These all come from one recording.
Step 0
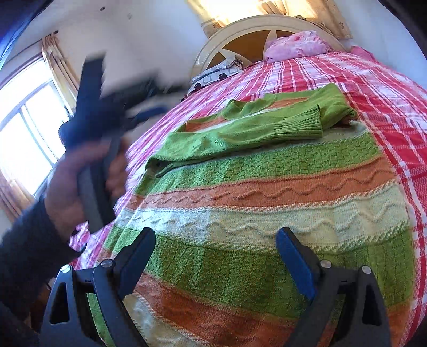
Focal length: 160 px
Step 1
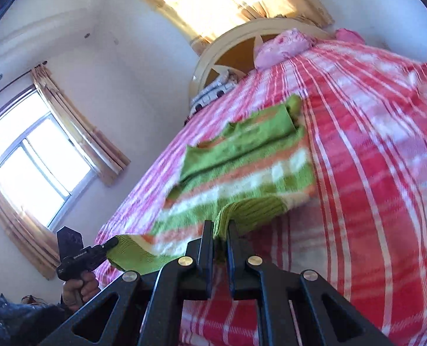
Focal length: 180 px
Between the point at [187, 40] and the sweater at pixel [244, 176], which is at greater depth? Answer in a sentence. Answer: The point at [187, 40] is the more distant one.
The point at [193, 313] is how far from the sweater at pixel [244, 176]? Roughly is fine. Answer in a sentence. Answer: They're about 244 millimeters apart.
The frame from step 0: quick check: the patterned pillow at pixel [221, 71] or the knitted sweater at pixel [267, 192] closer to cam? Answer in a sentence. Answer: The knitted sweater is in front.
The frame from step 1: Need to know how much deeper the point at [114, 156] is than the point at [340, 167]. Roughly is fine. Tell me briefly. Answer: About 1551 millimeters further away.
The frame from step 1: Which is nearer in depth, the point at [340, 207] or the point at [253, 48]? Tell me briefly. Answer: The point at [340, 207], by the look of it.
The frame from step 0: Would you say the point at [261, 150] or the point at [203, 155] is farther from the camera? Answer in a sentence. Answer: It would be the point at [203, 155].
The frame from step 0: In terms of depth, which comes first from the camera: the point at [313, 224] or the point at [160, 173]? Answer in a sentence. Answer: The closer one is the point at [313, 224].
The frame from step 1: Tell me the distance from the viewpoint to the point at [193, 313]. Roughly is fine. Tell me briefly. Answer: 189 millimeters or so.
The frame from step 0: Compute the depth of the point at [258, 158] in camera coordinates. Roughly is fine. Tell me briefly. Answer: Depth: 186 millimeters.
